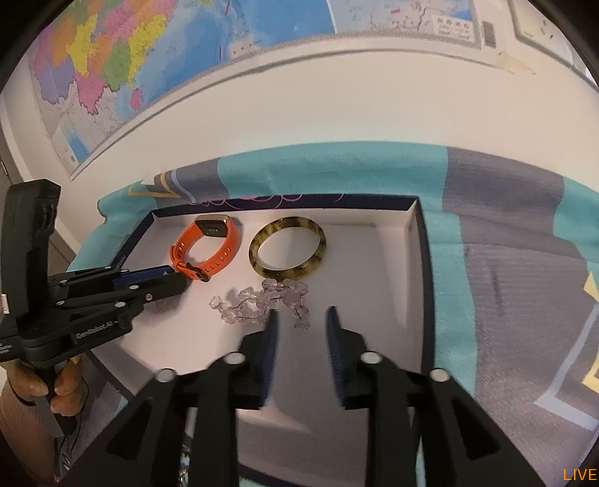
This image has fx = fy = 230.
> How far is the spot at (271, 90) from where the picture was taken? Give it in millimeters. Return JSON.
{"result_mm": 184}
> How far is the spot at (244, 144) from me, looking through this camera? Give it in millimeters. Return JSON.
{"result_mm": 241}
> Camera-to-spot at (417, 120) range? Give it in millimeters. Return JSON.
{"result_mm": 167}
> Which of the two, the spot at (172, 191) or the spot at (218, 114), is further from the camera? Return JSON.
{"result": "spot at (172, 191)"}
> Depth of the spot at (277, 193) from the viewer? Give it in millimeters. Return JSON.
{"result_mm": 251}
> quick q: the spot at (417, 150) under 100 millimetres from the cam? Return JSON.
{"result": false}
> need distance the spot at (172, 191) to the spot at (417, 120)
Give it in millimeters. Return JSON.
{"result_mm": 336}
